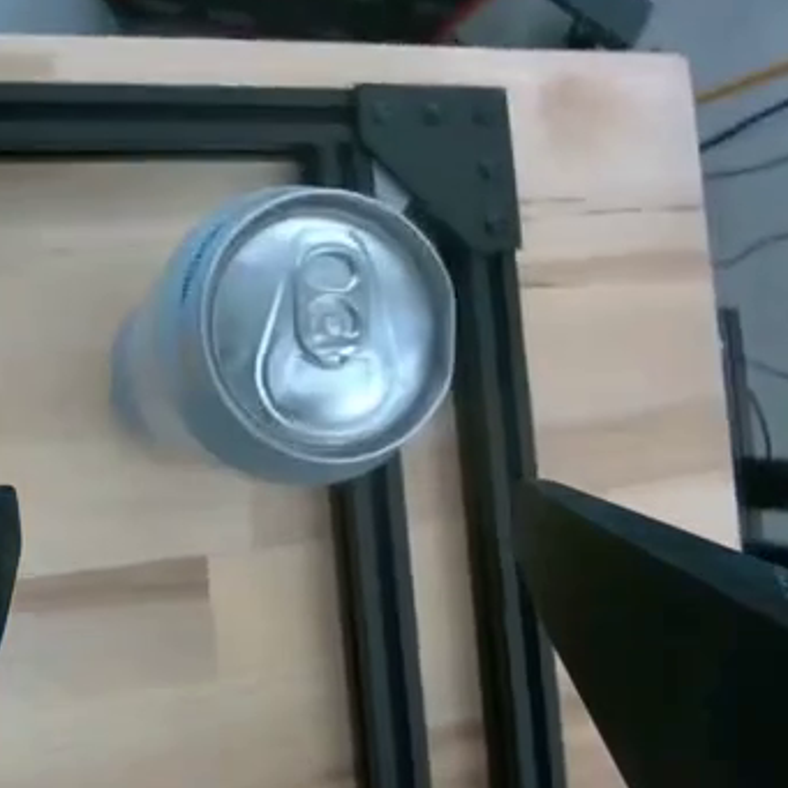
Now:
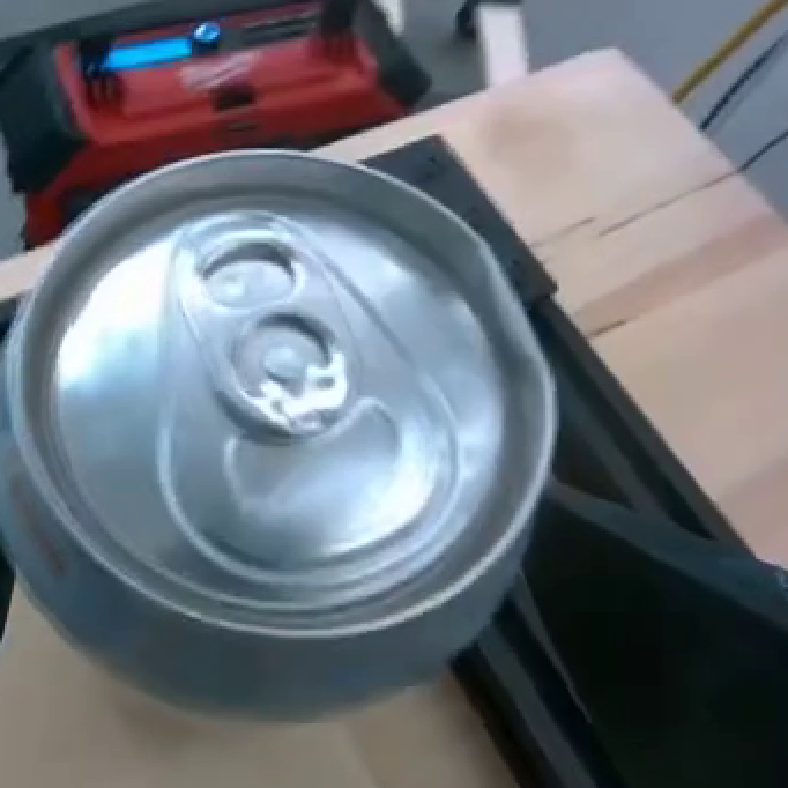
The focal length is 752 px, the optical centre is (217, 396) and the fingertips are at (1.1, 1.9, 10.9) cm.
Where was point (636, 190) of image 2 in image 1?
[624, 190]
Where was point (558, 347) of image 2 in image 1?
[497, 287]
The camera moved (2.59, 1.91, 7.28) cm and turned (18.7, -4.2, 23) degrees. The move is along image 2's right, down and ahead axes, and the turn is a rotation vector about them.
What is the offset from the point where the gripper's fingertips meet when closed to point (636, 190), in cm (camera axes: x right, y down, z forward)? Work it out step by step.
Same point in image 1: (624, 190)
Lens distortion: small
With the camera's turn undone = (624, 190) rotated by (-18.7, 4.2, -23) degrees = (603, 283)
Disparity in y = 283 - 190 = 93 px
Pixels from centre = 283 - 396 = -113 px
Depth = (focal length * move down - pixels from centre * move ahead) / disparity = (752 * 1.91 - (-113) * 7.28) / 93 = (1436.32 - (-822.64)) / 93 = 2258.96 / 93 = 24.3 cm
Right of the camera ~ 13.7 cm
Down from the camera ~ -6.7 cm
From the fingertips = (right, down, depth) - fingertips = (13.7, -6.7, 24.3) - (1.1, 1.9, 10.9) = (12.6, -8.6, 13.4) cm
Between the fingers? no
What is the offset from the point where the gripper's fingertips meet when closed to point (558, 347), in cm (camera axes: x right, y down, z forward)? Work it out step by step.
Same point in image 1: (497, 287)
Lens distortion: small
With the camera's turn undone = (497, 287) rotated by (-18.7, 4.2, -23) degrees = (538, 414)
Disparity in y = 414 - 347 = 67 px
Pixels from centre = 414 - 396 = 18 px
Depth = (focal length * move down - pixels from centre * move ahead) / disparity = (752 * 1.91 - 18 * 7.28) / 67 = (1436.32 - 131.04) / 67 = 1305.28 / 67 = 19.5 cm
Right of the camera = (x - centre x) * depth / focal length = (558 - 217) * 19.5 / 752 = 8.8 cm
Down from the camera = (y - centre y) * depth / focal length = (347 - 396) * 19.5 / 752 = -1.3 cm
From the fingertips = (right, down, depth) - fingertips = (8.8, -1.3, 19.5) - (1.1, 1.9, 10.9) = (7.7, -3.2, 8.6) cm
Between the fingers? no
